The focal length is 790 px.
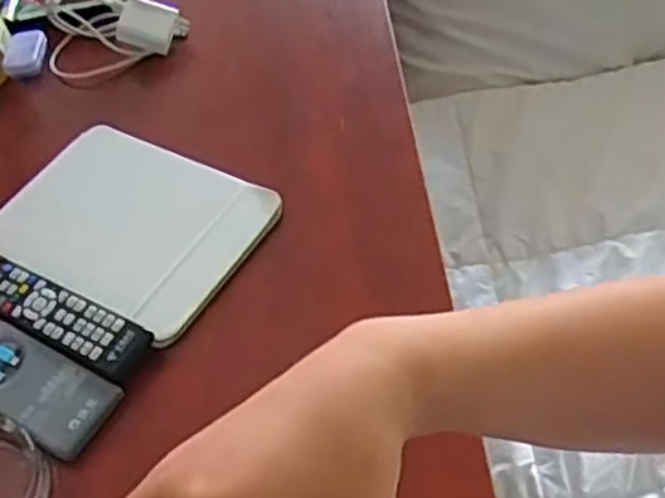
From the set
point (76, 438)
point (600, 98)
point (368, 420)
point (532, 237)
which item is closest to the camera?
point (368, 420)

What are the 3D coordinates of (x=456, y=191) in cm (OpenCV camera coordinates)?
(16.8, -7.8, 108.6)

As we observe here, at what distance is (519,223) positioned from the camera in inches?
41.20

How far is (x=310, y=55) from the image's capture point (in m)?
0.880

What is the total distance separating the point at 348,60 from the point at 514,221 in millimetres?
337

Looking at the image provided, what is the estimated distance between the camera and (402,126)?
0.794m

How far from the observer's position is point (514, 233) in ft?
3.402

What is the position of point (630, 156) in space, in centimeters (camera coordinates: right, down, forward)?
(40.7, -12.7, 110.3)

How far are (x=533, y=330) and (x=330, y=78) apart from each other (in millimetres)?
590

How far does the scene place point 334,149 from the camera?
0.775m

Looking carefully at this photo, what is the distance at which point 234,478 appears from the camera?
0.234 m

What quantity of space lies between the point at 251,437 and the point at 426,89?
108.6 cm

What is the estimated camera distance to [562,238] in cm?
103.2

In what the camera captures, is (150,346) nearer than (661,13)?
Yes

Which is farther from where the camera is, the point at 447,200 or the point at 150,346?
the point at 447,200

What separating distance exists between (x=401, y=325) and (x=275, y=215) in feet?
1.411

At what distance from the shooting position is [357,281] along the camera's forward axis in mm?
711

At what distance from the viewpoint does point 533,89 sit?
47.69 inches

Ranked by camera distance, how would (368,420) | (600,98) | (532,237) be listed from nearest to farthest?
1. (368,420)
2. (532,237)
3. (600,98)

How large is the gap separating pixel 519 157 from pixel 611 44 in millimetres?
293

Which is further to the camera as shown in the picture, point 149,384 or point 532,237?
point 532,237

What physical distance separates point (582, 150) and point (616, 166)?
0.051m

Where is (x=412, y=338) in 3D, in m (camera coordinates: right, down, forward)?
(0.028, 0.032, 0.283)
